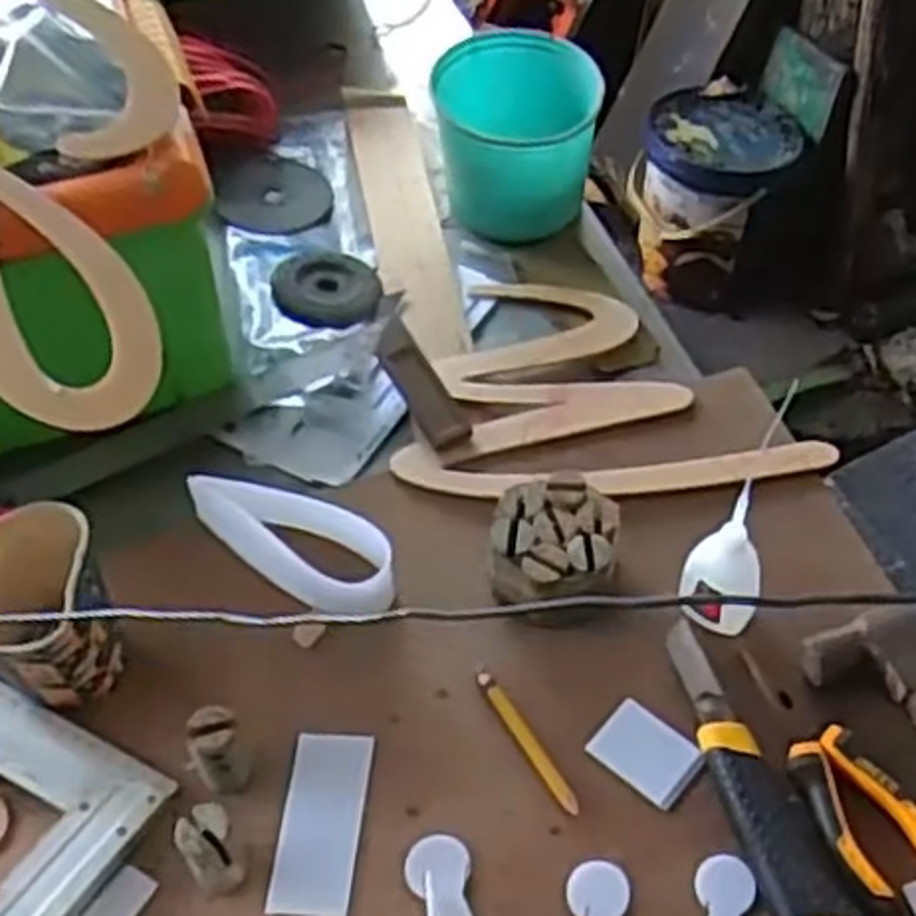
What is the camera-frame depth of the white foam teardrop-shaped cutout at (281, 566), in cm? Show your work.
Edge pixels: (185, 483), (395, 589)
Real size across the line of sight ~ 13.6 cm
Size in the image = sqrt((395 - 185)**2 + (589 - 483)**2) = 235 px
Focal length ~ 1170 px
Depth = focal length * real size / size in the image = 1170 * 13.6 / 235 = 67.7 cm
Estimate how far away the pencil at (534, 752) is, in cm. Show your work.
Edge pixels: (480, 671), (576, 815)
Real size across the line of sight ~ 9.2 cm
Size in the image = sqrt((576 - 480)**2 + (815 - 671)**2) = 173 px
Depth = focal length * real size / size in the image = 1170 * 9.2 / 173 = 62.2 cm
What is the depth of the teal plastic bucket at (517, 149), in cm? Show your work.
Edge pixels: (517, 28), (517, 244)
Real size across the line of sight ~ 16.2 cm
Size in the image = 244 - 28 = 216 px
Depth = focal length * real size / size in the image = 1170 * 16.2 / 216 = 87.8 cm
